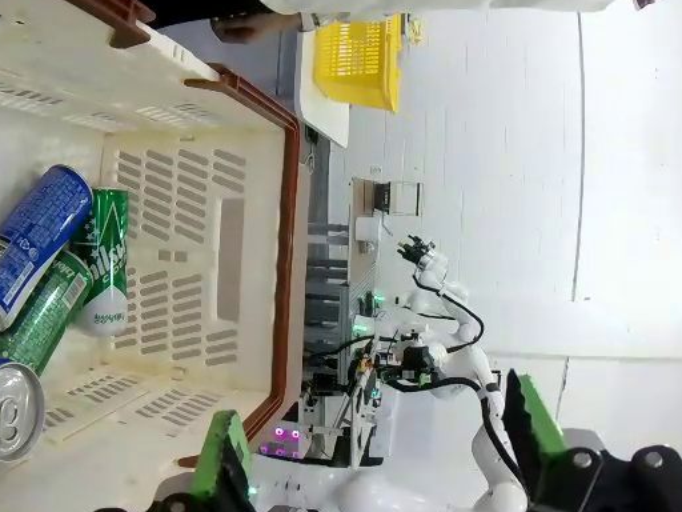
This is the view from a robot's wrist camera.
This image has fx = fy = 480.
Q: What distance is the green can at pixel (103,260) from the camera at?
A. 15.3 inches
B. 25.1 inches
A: A.
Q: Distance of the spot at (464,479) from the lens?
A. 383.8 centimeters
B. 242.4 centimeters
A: A.
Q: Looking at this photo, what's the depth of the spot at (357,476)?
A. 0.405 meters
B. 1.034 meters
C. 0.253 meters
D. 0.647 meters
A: B.
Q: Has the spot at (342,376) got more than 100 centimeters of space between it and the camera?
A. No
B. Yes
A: B.
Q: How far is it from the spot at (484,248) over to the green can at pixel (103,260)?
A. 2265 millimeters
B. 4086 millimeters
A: B.
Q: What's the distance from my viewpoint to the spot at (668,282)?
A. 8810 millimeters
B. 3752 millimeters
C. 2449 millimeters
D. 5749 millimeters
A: B.
